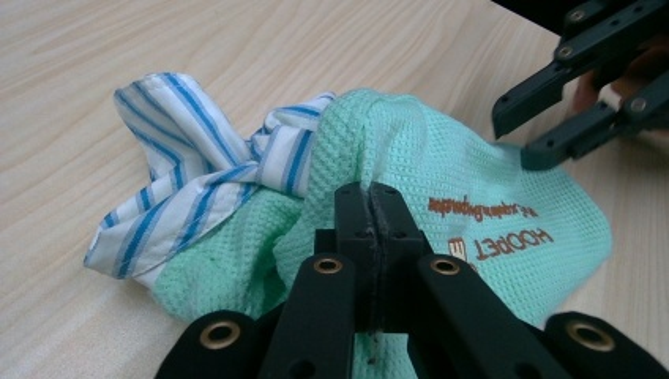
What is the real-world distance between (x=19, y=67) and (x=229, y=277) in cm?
17.2

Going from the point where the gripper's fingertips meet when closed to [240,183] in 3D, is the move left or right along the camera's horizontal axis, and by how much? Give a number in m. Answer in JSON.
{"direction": "left", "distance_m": 0.045}

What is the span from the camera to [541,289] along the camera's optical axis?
0.474 ft

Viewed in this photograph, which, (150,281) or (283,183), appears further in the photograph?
(283,183)

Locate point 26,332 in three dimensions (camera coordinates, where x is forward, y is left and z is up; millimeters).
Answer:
(117, 106, -49)

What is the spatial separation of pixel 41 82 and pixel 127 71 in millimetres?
39

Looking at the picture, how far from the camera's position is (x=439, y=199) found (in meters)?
0.128

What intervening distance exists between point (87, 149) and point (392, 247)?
0.510ft

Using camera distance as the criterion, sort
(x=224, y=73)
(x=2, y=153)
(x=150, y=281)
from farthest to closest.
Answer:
(x=224, y=73)
(x=2, y=153)
(x=150, y=281)

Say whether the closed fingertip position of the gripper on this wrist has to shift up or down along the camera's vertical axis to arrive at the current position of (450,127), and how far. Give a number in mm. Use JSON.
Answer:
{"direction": "up", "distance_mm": 34}

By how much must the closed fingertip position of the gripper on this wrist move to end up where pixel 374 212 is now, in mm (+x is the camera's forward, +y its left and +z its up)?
(-21, -1, 1)

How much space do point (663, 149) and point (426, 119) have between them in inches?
9.26

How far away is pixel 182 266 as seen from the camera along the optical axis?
10.6cm

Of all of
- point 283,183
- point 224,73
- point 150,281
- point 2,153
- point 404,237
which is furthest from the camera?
point 224,73

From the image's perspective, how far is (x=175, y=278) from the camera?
103 millimetres

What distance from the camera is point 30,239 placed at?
13.3cm

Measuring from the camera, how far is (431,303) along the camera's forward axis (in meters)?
0.064

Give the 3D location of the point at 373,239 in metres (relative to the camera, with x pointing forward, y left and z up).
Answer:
(0.079, -0.009, -0.011)

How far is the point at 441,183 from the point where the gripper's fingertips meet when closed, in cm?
3.7

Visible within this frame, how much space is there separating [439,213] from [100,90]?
18.0cm

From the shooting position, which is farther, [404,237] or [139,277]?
[139,277]

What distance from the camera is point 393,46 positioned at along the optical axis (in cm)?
25.4

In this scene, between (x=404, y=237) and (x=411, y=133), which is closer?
(x=404, y=237)

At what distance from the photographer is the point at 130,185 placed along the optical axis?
0.153 meters

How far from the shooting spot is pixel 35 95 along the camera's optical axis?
0.169 metres

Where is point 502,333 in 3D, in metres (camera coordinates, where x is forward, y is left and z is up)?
(0.053, -0.026, -0.022)

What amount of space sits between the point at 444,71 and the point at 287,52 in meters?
0.114
